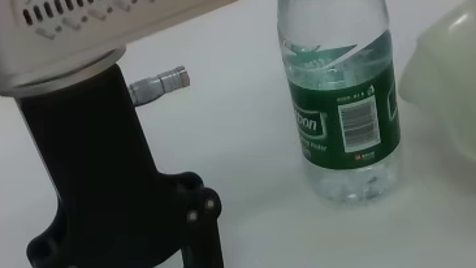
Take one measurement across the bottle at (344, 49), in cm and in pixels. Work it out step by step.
Physical size ≈ 5.8 cm
Edges: (283, 57), (391, 44)
Size in the image = √((391 − 283)² + (57 − 44)²) = 109 px
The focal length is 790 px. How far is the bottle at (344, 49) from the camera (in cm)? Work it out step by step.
Depth = focal length × physical size ÷ size in the image = 790 × 5.8 ÷ 109 = 42.0 cm
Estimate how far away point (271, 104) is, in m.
0.573
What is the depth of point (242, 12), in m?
0.705
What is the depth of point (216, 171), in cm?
52.2
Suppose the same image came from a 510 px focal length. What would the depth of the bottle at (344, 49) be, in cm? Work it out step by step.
Depth = focal length × physical size ÷ size in the image = 510 × 5.8 ÷ 109 = 27.1 cm
